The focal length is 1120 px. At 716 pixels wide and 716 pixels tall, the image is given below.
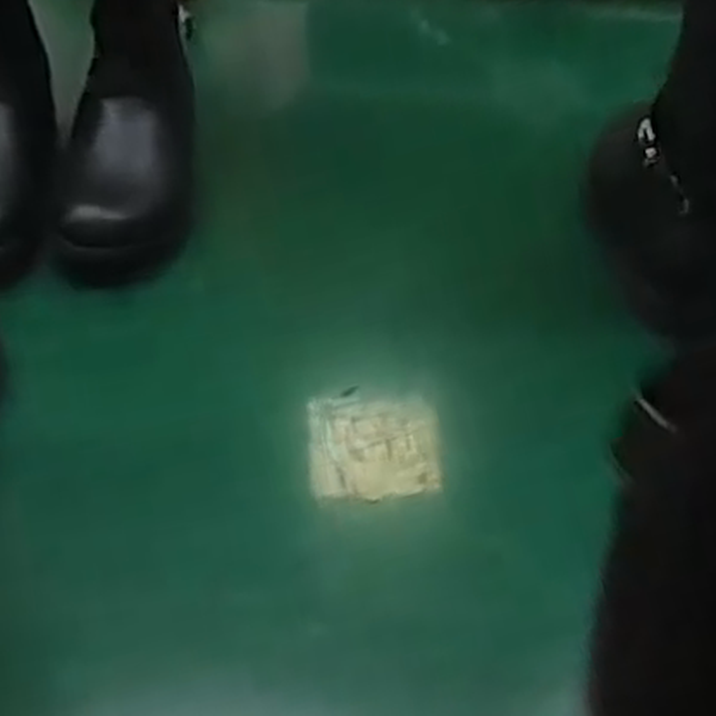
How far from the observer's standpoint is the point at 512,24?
1.259 meters

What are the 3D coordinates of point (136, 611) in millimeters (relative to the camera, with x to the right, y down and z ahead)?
(-110, 127, 580)

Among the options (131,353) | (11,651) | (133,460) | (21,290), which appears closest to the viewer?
(11,651)

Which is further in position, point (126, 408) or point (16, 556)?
point (126, 408)

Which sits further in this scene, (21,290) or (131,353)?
(21,290)

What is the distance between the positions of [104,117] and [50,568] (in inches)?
12.99

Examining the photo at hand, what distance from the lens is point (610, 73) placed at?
1245 millimetres

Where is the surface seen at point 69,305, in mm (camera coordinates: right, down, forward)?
(-188, -35, 749)

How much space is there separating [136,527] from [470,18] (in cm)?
85.8

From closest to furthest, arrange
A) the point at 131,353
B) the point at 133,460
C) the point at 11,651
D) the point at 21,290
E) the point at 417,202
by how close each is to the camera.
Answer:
the point at 11,651, the point at 133,460, the point at 131,353, the point at 21,290, the point at 417,202

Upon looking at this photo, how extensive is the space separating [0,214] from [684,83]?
0.457 metres

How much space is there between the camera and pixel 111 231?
0.762 metres

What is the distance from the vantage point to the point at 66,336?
716mm

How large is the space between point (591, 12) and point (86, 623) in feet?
2.949

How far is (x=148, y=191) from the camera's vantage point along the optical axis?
2.571 feet

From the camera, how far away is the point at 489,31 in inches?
50.16

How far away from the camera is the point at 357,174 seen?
3.282ft

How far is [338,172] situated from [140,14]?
10.97 inches

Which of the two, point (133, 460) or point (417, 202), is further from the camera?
point (417, 202)

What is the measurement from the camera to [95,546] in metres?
0.601

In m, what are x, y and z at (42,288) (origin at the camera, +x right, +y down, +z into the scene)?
(-0.211, -0.047, 0.770)

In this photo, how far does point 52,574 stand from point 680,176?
0.440 meters

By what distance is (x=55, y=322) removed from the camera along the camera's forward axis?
72.9 centimetres
